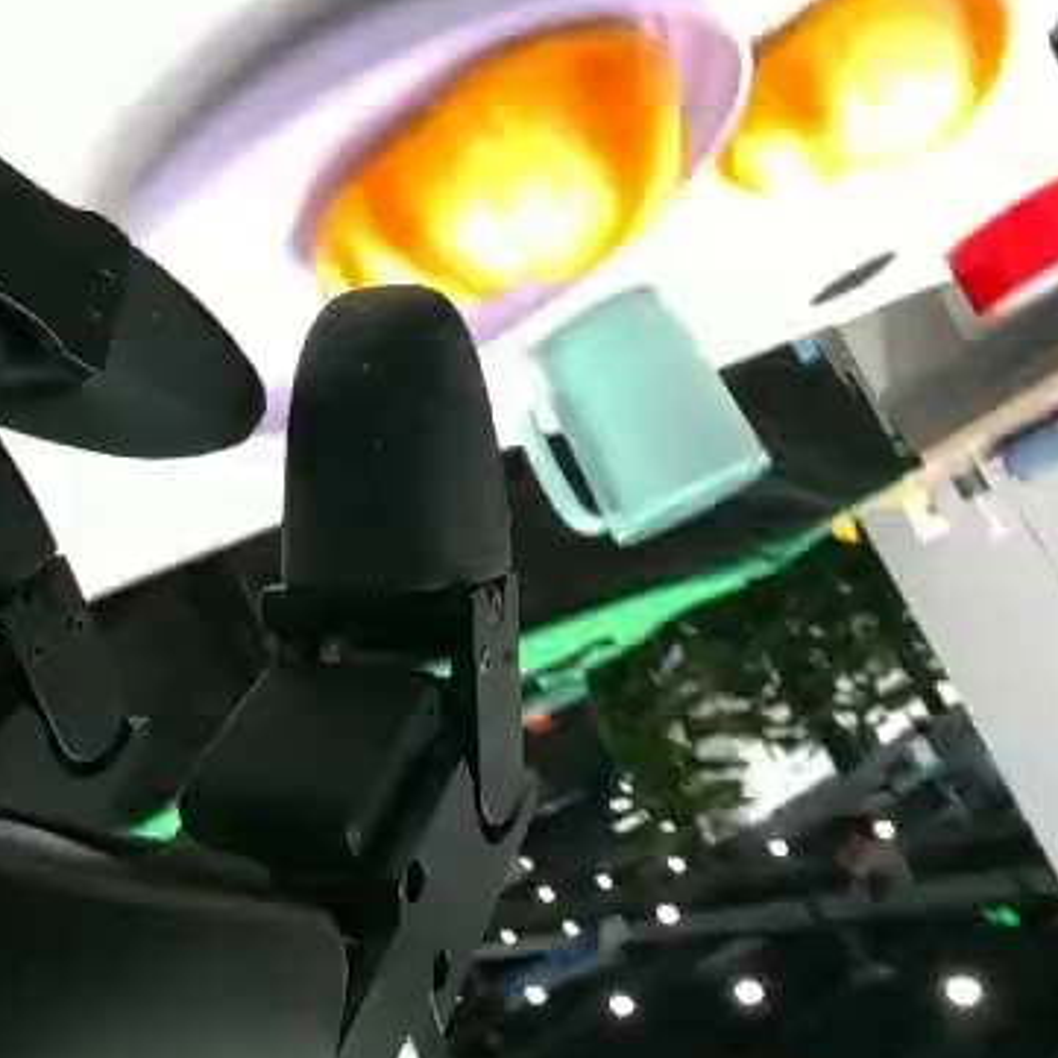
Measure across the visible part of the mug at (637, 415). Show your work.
Physical size ≈ 9.5 cm
Edge pixels: (537, 478), (714, 368)
Apparent size = √((714 − 537)² + (478 − 368)²) = 208 px
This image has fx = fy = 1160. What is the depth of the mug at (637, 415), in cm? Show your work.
Distance = focal length × physical size / apparent size = 1160 × 9.5 / 208 = 53.0 cm
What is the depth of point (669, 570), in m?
1.076
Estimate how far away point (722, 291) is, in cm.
58.7
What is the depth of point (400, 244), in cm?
28.6
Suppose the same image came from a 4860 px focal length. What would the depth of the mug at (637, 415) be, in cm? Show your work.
Distance = focal length × physical size / apparent size = 4860 × 9.5 / 208 = 222.0 cm
